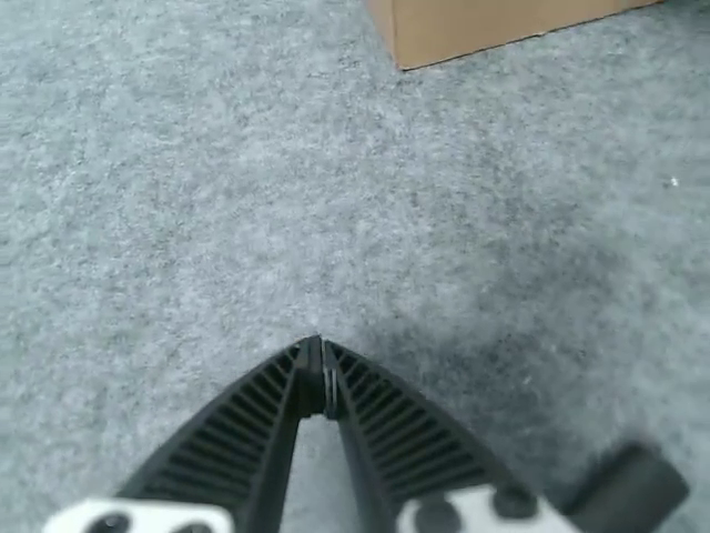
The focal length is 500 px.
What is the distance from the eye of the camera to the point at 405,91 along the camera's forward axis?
218mm

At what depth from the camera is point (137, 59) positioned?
0.243m

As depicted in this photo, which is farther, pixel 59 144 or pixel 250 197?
pixel 59 144

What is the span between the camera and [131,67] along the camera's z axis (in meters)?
0.241

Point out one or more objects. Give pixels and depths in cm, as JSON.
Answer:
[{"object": "sleeve", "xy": [631, 480], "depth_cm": 13.8}, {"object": "box", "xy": [498, 22], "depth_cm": 21.3}]

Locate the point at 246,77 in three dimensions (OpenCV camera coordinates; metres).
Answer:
(-0.049, -0.087, 0.231)

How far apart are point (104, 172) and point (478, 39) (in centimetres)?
17.0

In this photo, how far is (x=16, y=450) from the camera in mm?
166

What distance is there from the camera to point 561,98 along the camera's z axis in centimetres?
20.8

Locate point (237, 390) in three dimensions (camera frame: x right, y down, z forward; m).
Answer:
(-0.024, 0.026, 0.105)

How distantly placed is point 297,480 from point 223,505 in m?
0.081

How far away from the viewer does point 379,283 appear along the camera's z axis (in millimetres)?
180

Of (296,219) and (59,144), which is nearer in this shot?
(296,219)

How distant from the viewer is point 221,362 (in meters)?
0.172

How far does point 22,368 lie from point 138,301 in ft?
0.148

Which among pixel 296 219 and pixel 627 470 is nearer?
pixel 627 470

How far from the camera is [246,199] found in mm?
201

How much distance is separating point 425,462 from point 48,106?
0.241m
